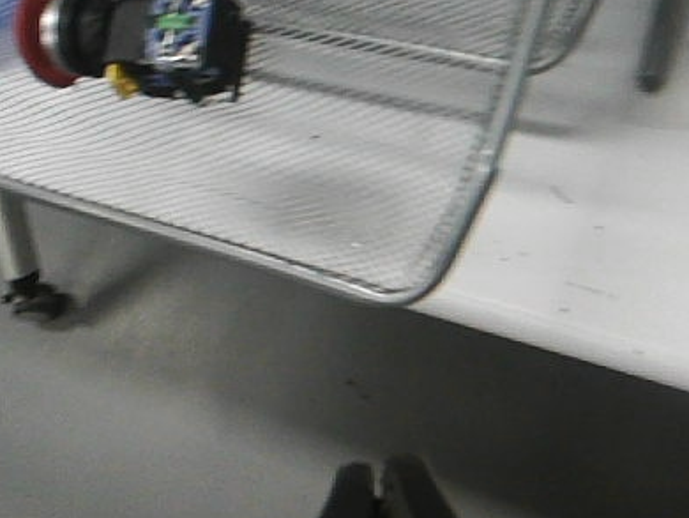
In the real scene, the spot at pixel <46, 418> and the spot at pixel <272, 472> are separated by 38.8 cm, point to point.
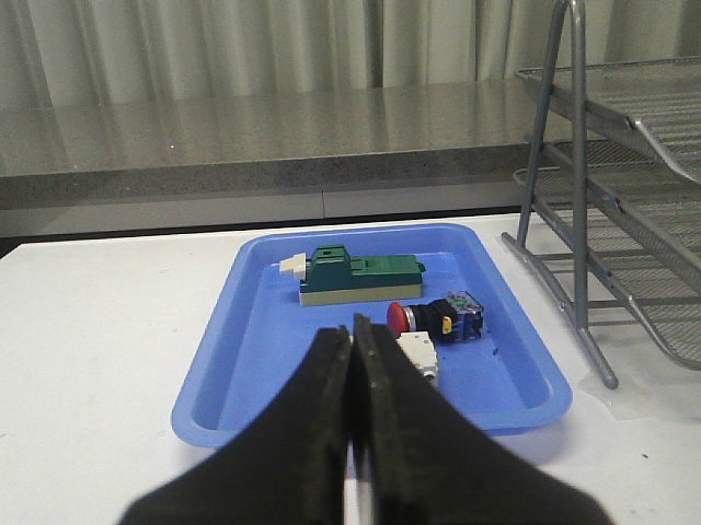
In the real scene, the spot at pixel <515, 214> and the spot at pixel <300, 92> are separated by 61.8 cm, point to point.
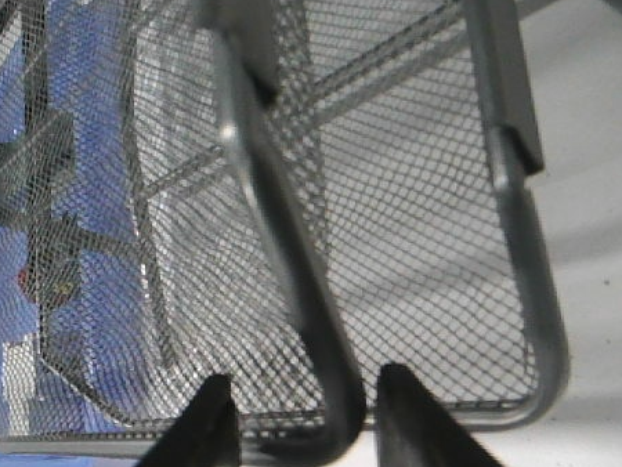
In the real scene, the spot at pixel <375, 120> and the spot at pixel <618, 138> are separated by 8.5 cm, point to point.
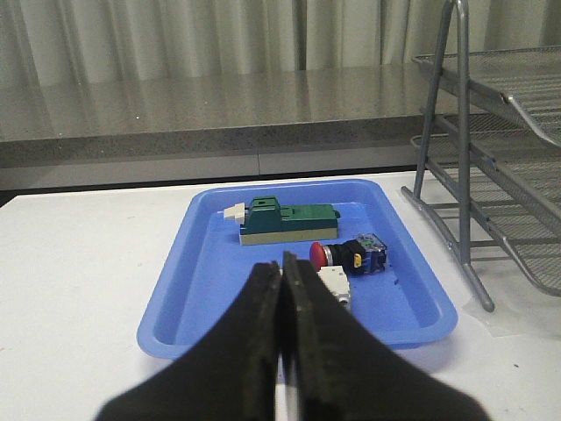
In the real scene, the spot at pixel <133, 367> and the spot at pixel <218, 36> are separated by 93.4 cm, point to point.
